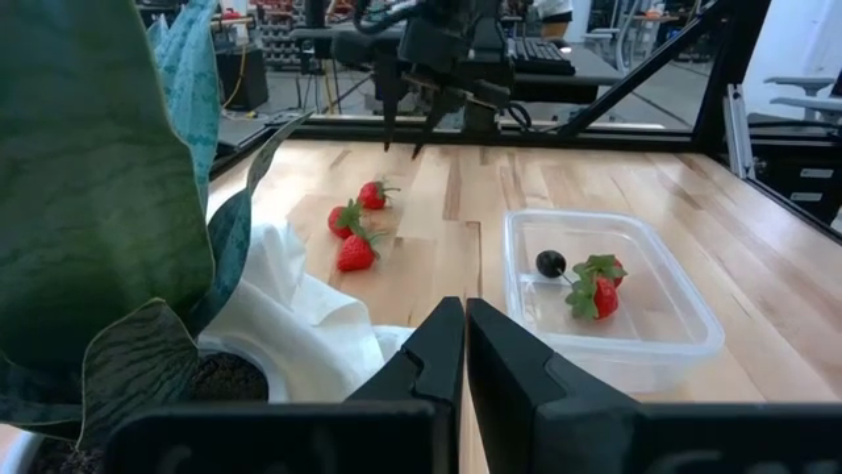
How much left-right adjustment before the fingers are lined up with the small dark berry at pixel (551,265)? Answer in inches.
4.1 in right or so.
What's the approach-axis offset to the small dark berry at pixel (551,265) from the fingertips? Answer in inches.
Looks like 10.3 in.
